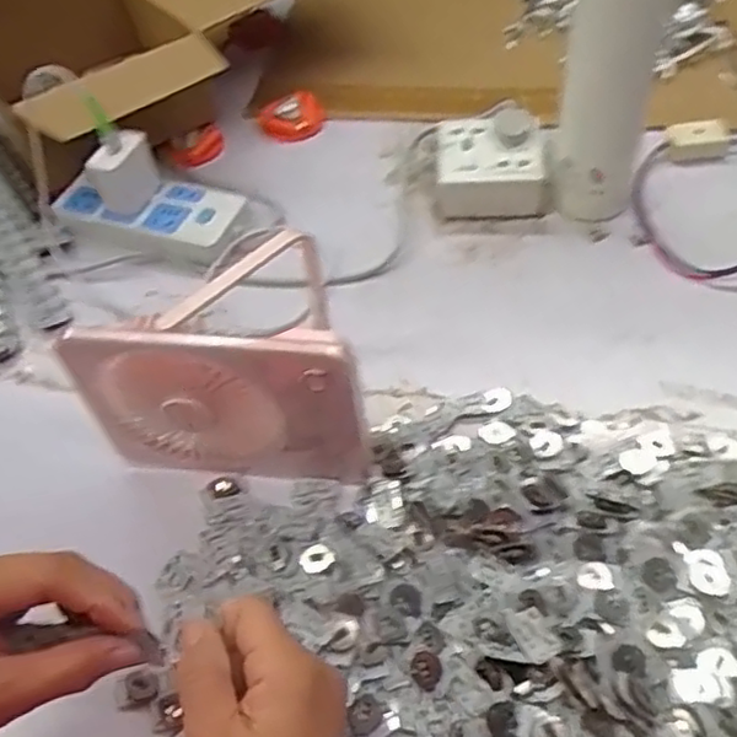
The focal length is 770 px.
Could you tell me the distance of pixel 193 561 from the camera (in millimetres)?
481

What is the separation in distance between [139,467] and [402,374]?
199mm

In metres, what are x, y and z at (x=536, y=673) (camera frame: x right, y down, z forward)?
(0.089, 0.162, 0.408)

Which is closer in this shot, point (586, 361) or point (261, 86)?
point (586, 361)

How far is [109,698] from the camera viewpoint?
440mm

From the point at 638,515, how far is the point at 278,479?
0.230 meters

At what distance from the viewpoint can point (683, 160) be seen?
0.678m

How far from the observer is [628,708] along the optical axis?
390 mm

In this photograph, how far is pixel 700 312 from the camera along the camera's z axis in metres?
0.571

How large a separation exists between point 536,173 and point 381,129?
19.7 cm

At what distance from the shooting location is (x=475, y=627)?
1.420 ft

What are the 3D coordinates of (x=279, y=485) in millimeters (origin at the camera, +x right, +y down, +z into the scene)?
(-60, 78, 513)

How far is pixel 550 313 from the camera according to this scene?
0.585 meters

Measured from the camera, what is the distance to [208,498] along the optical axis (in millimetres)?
510

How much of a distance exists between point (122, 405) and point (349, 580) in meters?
0.176

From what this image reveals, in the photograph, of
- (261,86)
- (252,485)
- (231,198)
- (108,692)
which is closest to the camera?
(108,692)

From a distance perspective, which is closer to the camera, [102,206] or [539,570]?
[539,570]

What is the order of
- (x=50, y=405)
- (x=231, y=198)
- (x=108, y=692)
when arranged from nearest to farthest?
(x=108, y=692)
(x=50, y=405)
(x=231, y=198)

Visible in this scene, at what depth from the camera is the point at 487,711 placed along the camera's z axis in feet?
1.313

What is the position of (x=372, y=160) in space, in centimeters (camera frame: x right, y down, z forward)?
(0.4, -19.7, 72.7)

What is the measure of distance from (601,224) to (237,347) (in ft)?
1.158

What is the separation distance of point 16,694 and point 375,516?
218 millimetres

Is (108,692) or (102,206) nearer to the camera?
(108,692)
